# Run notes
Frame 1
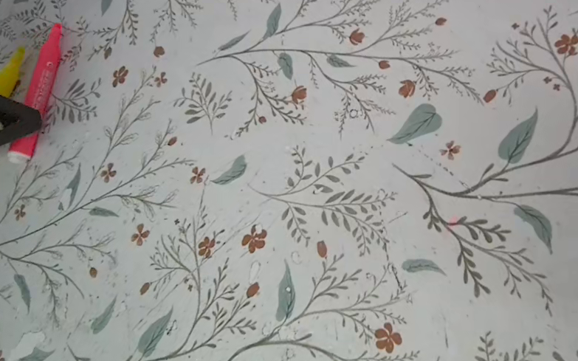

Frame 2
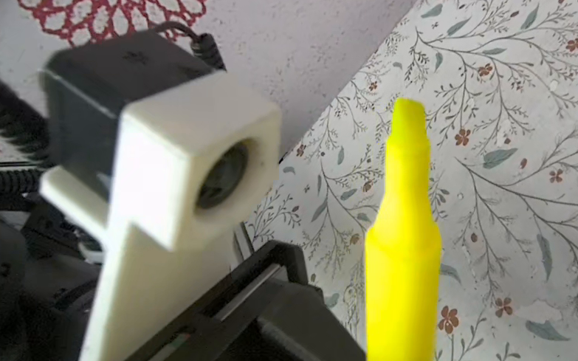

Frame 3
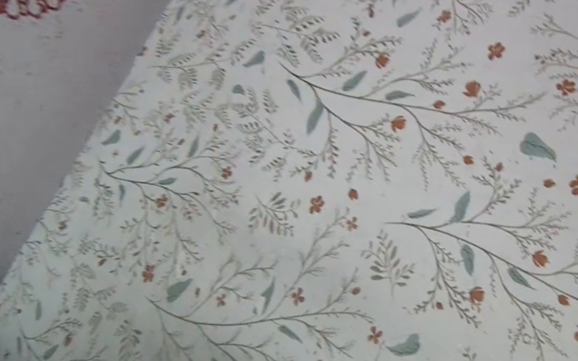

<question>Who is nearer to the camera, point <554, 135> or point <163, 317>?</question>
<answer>Point <554, 135></answer>
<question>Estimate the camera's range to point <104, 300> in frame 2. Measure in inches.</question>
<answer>5.5in</answer>
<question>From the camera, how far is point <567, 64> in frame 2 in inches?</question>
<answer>15.3in</answer>
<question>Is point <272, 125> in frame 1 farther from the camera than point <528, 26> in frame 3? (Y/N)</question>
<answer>N</answer>
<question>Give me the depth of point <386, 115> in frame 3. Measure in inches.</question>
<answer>18.1in</answer>
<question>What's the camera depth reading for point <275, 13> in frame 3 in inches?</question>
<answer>24.0in</answer>
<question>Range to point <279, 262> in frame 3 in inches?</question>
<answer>18.8in</answer>
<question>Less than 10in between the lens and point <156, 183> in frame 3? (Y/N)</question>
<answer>N</answer>
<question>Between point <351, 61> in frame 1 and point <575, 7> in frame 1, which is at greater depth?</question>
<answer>Point <351, 61> in frame 1</answer>
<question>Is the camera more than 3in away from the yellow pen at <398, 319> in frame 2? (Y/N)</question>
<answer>Y</answer>
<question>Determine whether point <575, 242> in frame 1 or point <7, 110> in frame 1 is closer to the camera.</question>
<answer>Point <575, 242> in frame 1</answer>
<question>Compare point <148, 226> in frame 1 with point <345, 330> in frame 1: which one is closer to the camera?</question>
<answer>Point <345, 330> in frame 1</answer>
